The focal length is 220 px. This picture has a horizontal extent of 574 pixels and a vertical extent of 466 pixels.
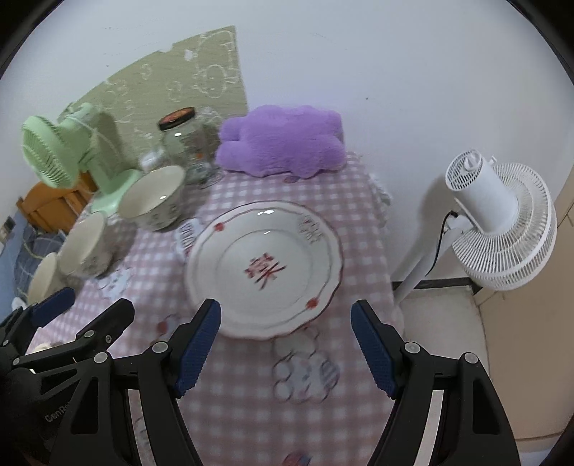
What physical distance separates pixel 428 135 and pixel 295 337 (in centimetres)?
46.7

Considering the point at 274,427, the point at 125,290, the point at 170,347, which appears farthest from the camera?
the point at 125,290

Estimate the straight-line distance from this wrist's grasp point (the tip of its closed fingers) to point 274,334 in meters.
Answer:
0.071

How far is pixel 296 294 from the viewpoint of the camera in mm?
234

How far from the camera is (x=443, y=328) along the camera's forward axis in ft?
2.637

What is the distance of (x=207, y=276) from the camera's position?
0.803 feet

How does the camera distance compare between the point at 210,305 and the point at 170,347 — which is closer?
the point at 170,347

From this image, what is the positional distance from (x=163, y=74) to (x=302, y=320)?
19.34 inches

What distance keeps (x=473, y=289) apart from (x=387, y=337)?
4.189 ft

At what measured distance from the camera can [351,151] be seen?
423 mm

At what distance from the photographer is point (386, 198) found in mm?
498

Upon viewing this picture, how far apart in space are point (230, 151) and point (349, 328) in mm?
333

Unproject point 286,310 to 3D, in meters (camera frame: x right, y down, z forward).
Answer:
(0.001, 0.067, 0.220)

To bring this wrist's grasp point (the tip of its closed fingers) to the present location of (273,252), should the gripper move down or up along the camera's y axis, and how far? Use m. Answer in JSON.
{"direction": "up", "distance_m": 0.028}

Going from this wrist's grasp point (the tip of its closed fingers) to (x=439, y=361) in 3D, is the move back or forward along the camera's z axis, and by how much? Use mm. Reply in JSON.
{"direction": "back", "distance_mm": 65}

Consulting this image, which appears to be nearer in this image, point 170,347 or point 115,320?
point 170,347

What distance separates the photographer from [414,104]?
31.2cm

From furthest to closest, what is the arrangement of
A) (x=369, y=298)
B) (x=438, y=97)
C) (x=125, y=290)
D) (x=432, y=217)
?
(x=432, y=217) > (x=438, y=97) > (x=125, y=290) > (x=369, y=298)

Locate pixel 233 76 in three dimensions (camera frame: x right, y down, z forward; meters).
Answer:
(-0.096, -0.310, 0.310)

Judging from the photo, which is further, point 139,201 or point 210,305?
point 139,201

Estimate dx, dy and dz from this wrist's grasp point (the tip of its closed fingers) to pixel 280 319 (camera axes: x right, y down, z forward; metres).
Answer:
(-0.006, 0.035, 0.077)

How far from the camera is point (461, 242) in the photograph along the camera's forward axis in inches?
14.20

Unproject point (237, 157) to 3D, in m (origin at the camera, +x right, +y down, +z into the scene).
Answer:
(-0.082, -0.152, 0.353)

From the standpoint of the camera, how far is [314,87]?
32.3cm

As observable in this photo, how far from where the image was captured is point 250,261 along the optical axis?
0.267 meters

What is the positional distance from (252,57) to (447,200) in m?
0.585

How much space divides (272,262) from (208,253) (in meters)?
0.079
